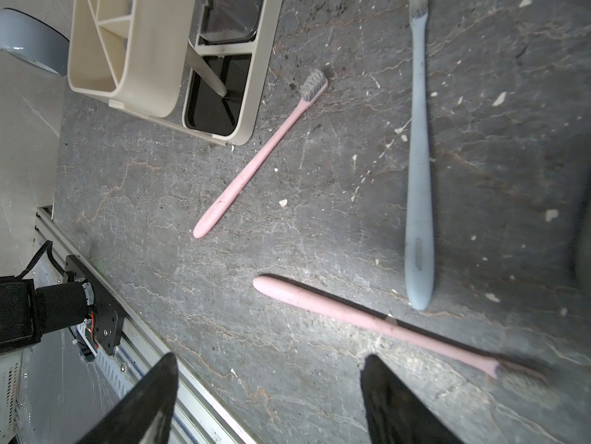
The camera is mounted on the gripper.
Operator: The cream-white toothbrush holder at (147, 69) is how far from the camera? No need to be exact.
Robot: 0.13m
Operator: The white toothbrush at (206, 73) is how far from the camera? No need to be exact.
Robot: 0.19m
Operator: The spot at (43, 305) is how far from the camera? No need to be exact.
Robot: 0.31m
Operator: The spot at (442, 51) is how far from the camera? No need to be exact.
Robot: 0.16m
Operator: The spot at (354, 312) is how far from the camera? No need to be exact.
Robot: 0.18m
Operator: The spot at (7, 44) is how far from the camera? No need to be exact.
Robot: 0.31m
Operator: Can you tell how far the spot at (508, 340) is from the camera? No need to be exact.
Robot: 0.15m
